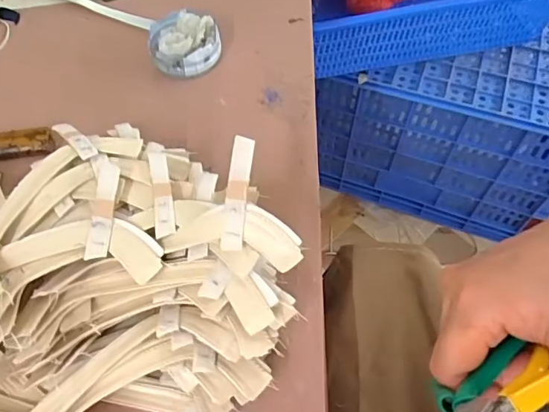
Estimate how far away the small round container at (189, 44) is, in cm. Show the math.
Edge pixels: (148, 43), (222, 43)
Actual size: about 7.4 cm
Size in pixels = 222 - 148 = 74 px
Focal length: about 500 px
Depth = focal length * actual size / size in pixels = 500 * 7.4 / 74 = 50.0 cm
